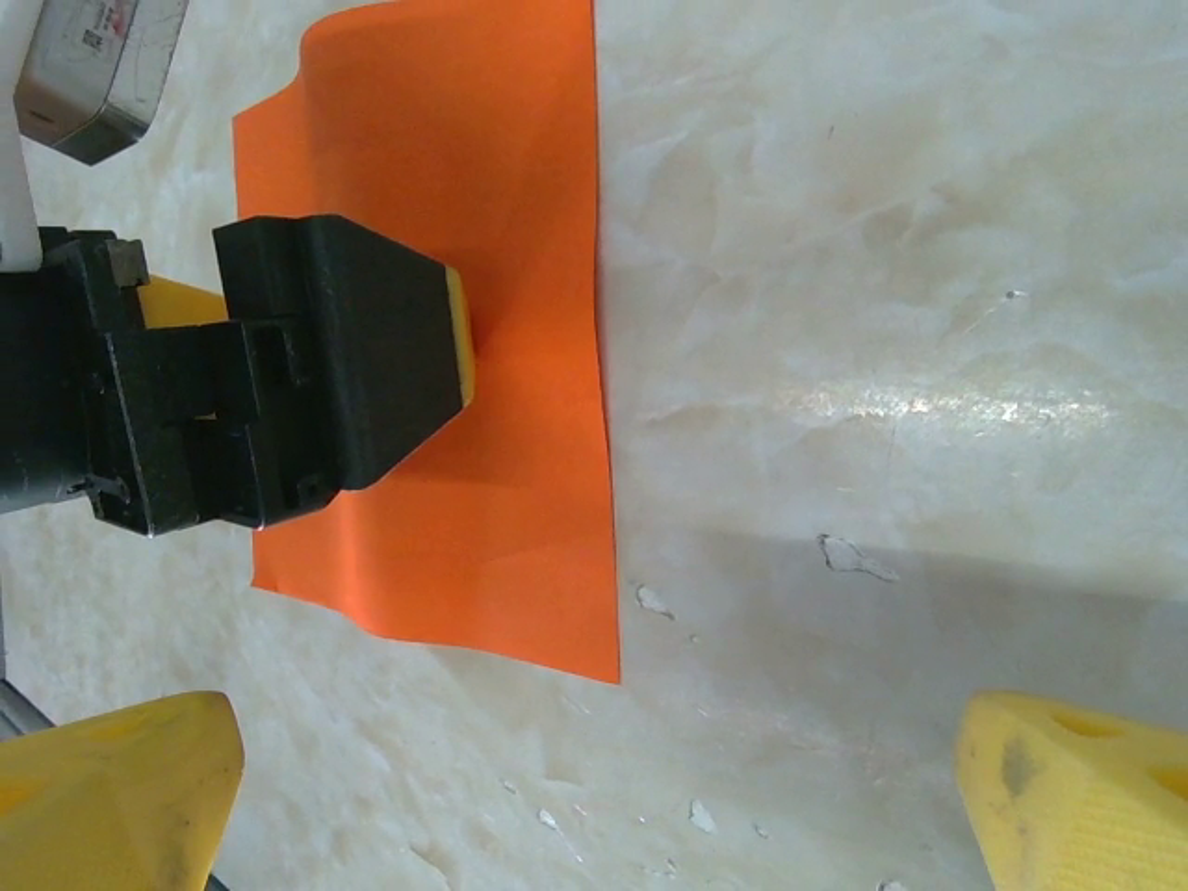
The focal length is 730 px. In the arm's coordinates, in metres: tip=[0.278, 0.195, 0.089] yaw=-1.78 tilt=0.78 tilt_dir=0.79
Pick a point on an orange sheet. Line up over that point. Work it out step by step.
Orange sheet: pixel (435, 121)
Going straight down, the gripper lands at: (836, 601)
Gap right in the image ≈ -0.123 m
Gap up in the image ≈ 0.129 m
Image right, in the arm's axes = (cos(yaw), sin(yaw)) = (cos(-1.78), sin(-1.78)) = (-0.208, -0.978)
Image up, in the arm's axes = (-sin(yaw), cos(yaw)) = (0.978, -0.208)
Move = gap right × image right + gap up × image up = -0.123 × (-0.208, -0.978) + 0.129 × (0.978, -0.208) = (0.152, 0.093) m
New position = tip + move = (0.278, 0.195) + (0.152, 0.093) = (0.430, 0.288) m
Length of the move = √(0.152² + 0.093²) = 0.178 m
Lined up already (within 0.02 m)? 0.178 ≥ 0.02, so no
